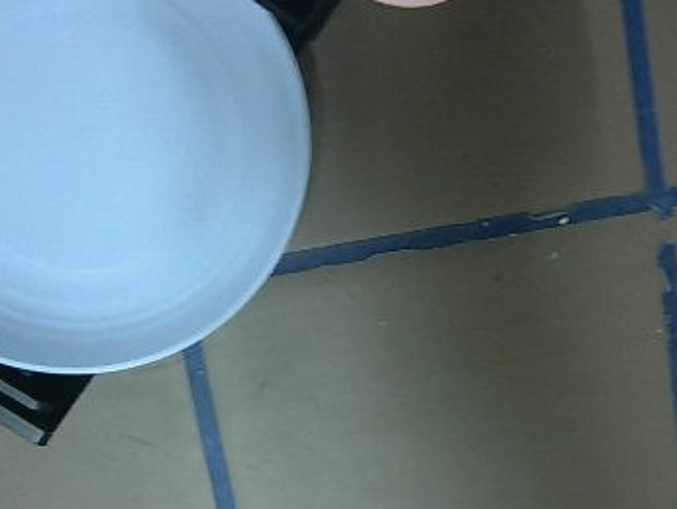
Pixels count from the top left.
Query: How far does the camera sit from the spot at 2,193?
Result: About 0.419m from the camera.
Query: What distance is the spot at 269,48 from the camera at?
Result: 0.404m or so.
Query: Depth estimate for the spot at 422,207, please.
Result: It's about 0.448m away.
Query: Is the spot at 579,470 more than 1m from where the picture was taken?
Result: No
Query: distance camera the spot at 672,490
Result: About 0.477m.
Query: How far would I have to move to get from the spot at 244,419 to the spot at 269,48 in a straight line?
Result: Estimated: 0.185m.
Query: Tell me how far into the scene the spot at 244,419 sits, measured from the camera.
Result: Approximately 0.461m.
